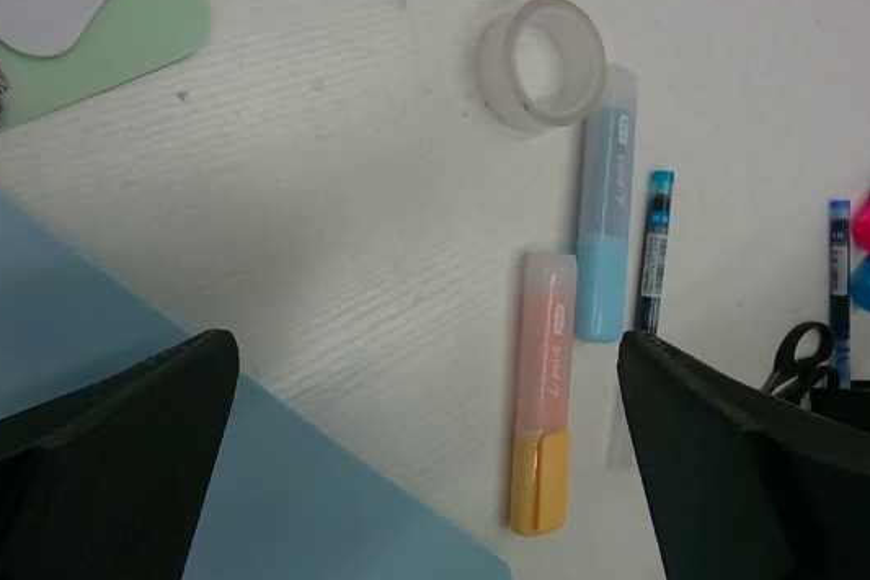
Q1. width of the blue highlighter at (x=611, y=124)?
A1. For the blue highlighter at (x=611, y=124), the width is 21 mm.

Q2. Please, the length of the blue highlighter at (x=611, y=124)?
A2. Along its longest axis, the blue highlighter at (x=611, y=124) measures 117 mm.

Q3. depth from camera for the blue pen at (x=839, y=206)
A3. The photo places the blue pen at (x=839, y=206) at a depth of 388 mm.

